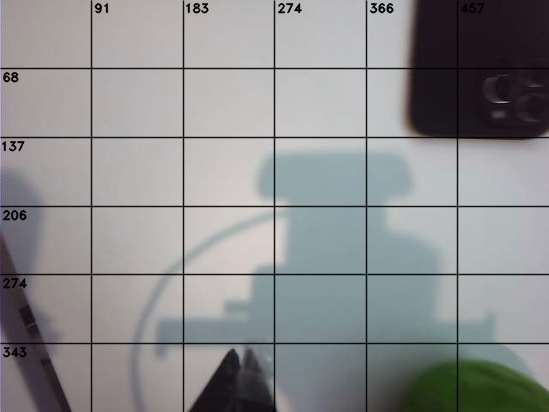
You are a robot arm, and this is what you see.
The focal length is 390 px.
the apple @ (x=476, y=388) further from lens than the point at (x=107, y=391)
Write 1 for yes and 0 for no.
0
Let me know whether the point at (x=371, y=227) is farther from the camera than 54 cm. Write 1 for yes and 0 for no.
0
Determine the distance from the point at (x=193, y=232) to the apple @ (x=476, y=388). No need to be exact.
16 cm
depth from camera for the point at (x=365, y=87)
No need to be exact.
22 cm
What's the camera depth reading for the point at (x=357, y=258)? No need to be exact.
22 cm
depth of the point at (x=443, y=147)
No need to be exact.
22 cm
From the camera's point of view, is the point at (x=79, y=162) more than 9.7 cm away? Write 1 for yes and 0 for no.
1
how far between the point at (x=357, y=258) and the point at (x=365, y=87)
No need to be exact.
10 cm
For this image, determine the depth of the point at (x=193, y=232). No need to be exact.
23 cm
